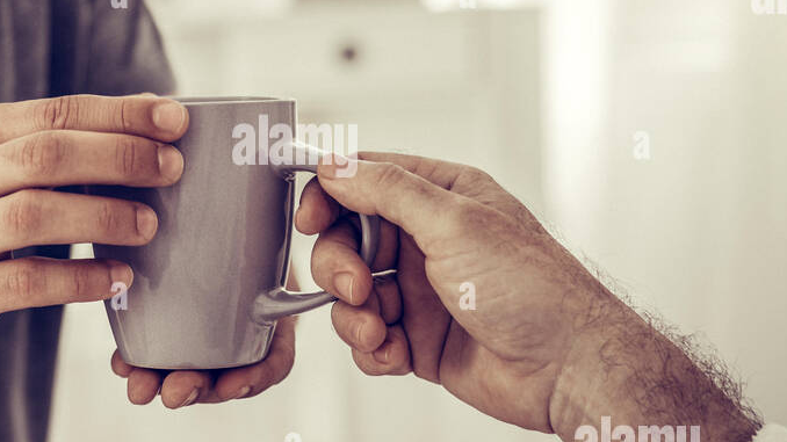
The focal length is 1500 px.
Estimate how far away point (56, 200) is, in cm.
53.7
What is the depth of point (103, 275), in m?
0.561
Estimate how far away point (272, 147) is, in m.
0.572
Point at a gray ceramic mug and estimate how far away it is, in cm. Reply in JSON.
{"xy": [218, 241], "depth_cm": 56.9}
